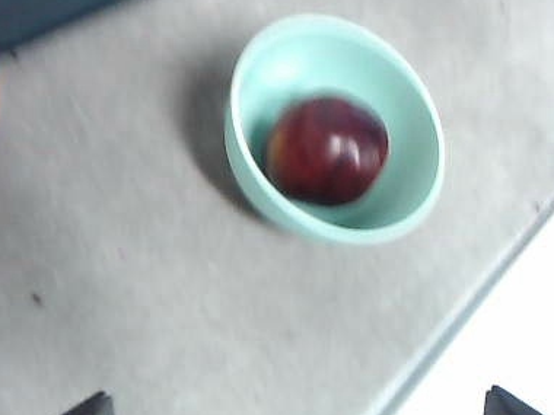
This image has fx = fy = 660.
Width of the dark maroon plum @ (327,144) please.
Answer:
0.059 m.
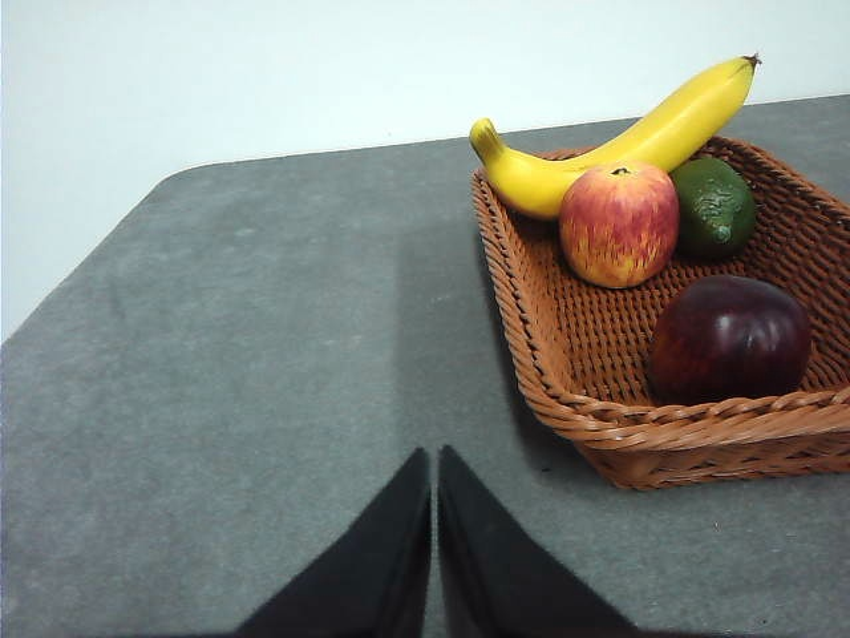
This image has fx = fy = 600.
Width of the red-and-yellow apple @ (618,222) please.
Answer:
0.067 m.
